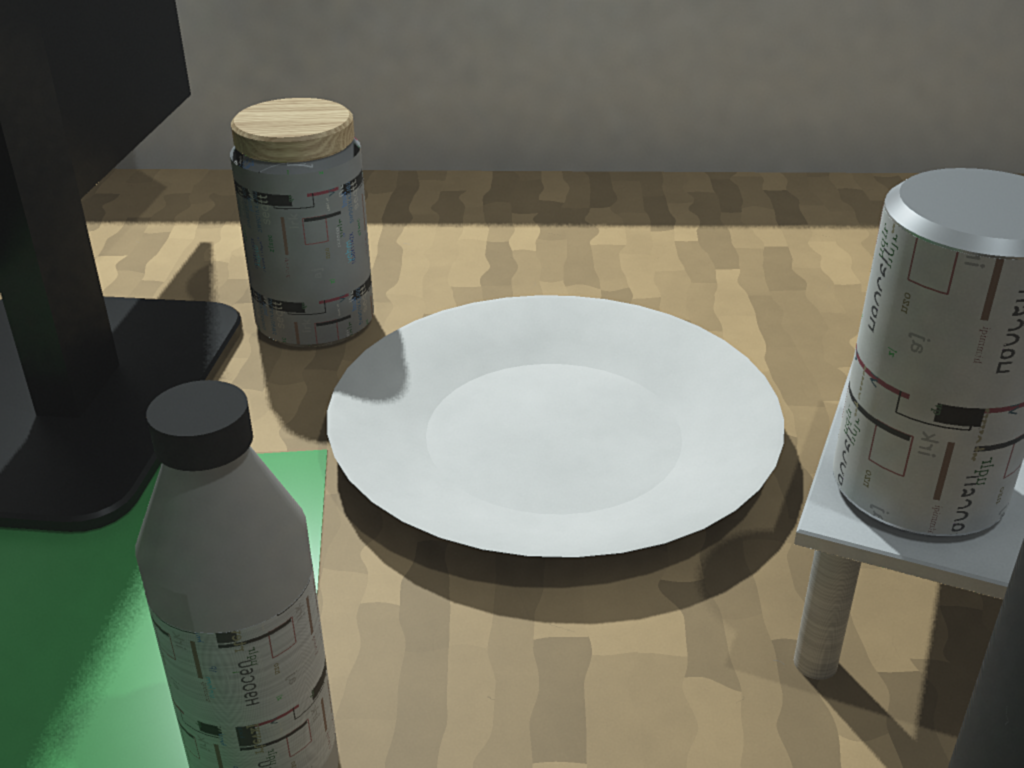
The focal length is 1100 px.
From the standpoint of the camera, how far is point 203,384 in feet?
1.134

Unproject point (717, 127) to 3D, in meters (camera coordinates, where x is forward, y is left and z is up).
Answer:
(0.902, -0.168, 0.210)

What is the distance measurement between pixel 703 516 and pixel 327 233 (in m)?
0.279

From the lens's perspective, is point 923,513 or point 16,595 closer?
point 923,513

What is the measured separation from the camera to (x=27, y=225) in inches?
21.37

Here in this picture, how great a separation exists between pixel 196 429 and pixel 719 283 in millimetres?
500

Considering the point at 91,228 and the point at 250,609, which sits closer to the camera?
the point at 250,609

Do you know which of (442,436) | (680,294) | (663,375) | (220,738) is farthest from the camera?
(680,294)

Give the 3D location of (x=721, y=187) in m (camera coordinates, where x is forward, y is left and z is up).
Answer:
(0.896, -0.170, 0.160)

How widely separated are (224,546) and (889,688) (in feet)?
0.933

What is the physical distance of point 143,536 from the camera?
1.149ft

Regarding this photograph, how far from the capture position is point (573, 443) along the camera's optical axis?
597 millimetres

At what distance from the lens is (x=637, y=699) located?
0.455m

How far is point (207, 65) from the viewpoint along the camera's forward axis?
34.79 inches

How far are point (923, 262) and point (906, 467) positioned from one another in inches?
3.11

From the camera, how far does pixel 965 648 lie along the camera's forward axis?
47.8 centimetres

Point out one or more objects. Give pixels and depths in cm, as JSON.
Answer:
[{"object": "plate", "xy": [555, 426], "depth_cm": 61.1}, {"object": "jar", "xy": [303, 220], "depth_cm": 63.6}]

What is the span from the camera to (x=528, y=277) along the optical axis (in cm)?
76.7
